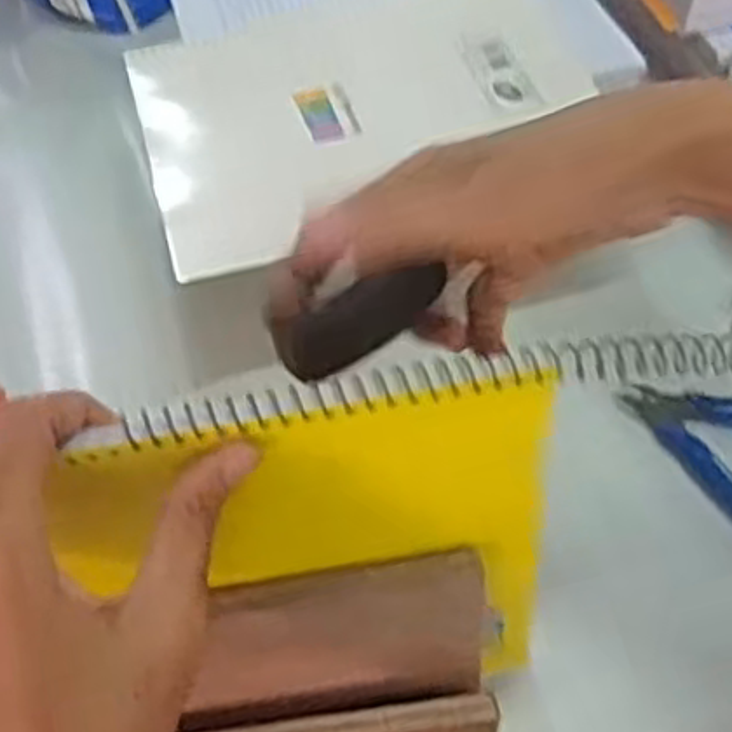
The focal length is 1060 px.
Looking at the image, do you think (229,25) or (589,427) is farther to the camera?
(229,25)

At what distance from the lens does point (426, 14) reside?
0.619 metres

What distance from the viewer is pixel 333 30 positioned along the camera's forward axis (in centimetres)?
62.3

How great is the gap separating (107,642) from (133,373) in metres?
0.280

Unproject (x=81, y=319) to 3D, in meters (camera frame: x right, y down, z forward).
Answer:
(-0.161, -0.026, 0.591)

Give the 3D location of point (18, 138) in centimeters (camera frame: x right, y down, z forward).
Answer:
(-23.5, -15.4, 69.7)

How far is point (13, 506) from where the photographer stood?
28.2 centimetres

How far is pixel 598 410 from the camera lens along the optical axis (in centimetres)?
54.2

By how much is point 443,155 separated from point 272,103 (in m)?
0.258

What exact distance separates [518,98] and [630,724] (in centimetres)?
32.0

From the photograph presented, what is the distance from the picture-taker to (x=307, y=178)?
0.557 meters

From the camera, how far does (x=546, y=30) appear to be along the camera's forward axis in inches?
23.78

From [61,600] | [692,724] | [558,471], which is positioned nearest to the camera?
[61,600]

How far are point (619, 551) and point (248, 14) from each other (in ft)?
1.276

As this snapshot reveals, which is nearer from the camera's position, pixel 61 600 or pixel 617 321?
pixel 61 600

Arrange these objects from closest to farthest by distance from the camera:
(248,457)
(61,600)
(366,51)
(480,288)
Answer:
(61,600) → (248,457) → (480,288) → (366,51)

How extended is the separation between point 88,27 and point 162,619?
0.580 meters

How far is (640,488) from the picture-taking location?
1.714 feet

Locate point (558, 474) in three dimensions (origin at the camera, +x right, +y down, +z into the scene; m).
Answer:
(0.093, 0.052, 0.527)

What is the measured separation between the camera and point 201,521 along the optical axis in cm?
30.9

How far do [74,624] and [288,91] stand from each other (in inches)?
15.13

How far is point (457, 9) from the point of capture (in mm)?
620

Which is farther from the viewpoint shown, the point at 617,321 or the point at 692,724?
the point at 617,321
